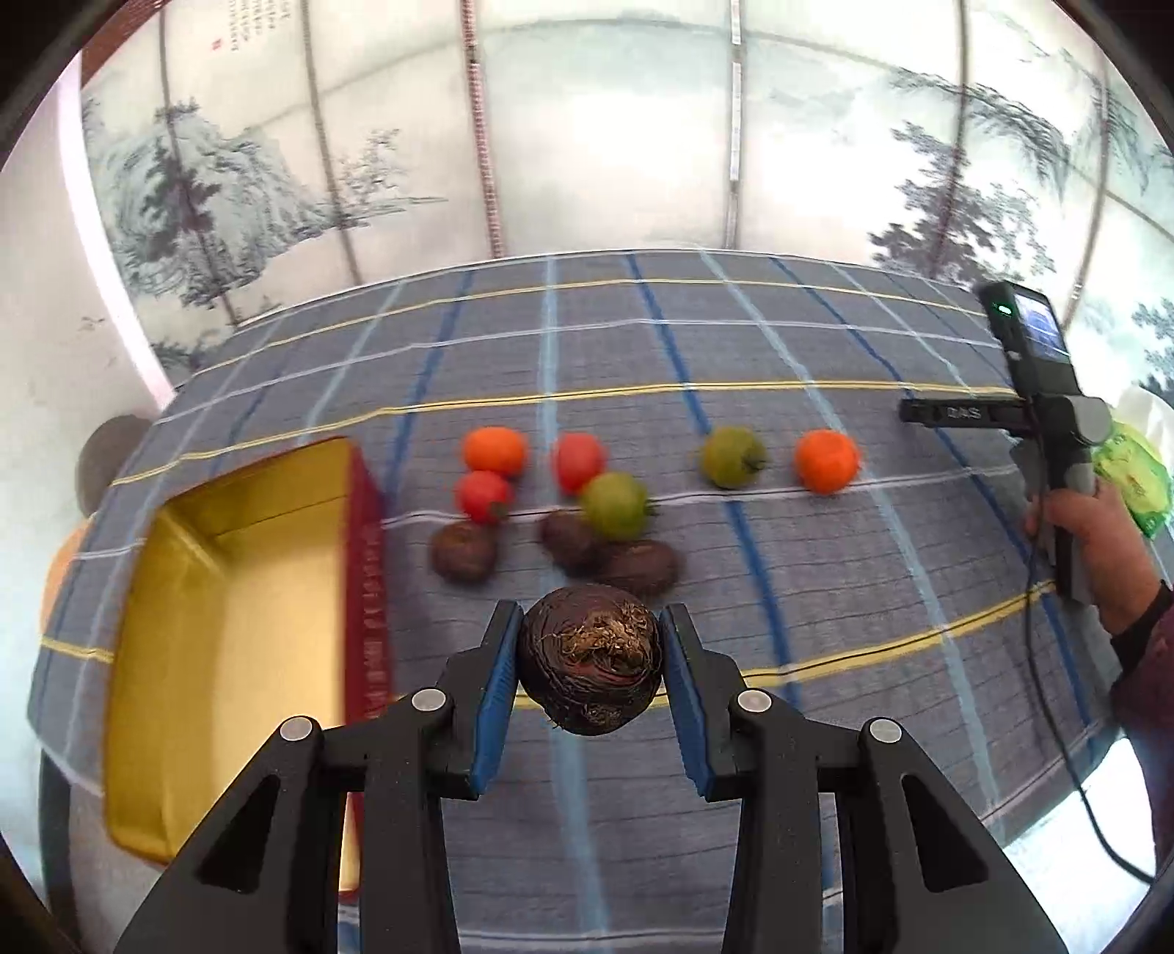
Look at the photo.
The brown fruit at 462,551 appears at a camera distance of 21.2 centimeters.
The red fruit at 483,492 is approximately 3.0 centimeters in width.
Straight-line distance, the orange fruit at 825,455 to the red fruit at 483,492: 18.9 centimeters.
